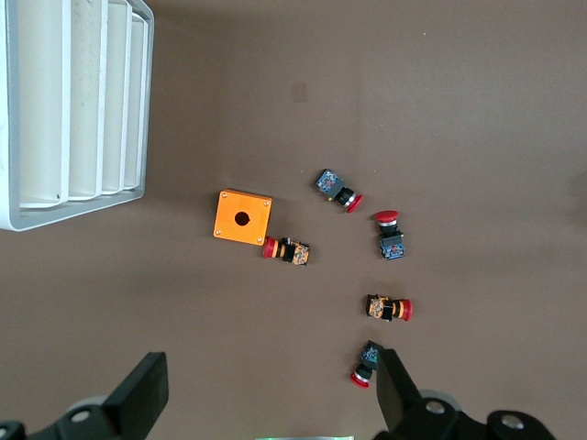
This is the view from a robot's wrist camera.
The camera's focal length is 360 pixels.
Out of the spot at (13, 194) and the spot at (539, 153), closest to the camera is the spot at (13, 194).
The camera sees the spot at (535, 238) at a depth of 61.9 cm.
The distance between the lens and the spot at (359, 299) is 63.2 cm.
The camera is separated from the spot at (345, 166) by 58.5 cm.
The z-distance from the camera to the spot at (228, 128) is 56.9 cm.
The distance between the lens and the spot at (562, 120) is 58.1 cm.
